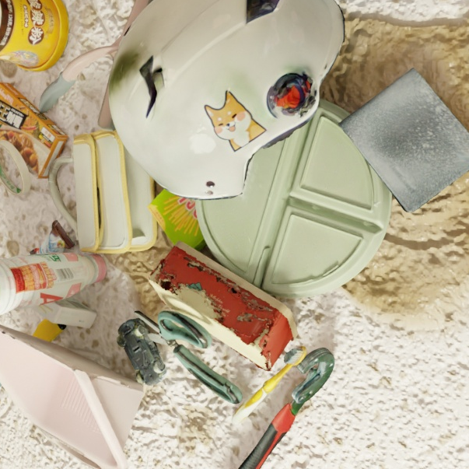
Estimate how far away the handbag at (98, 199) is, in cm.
96.1
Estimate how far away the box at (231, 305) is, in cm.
82.3
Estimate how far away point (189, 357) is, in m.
0.848
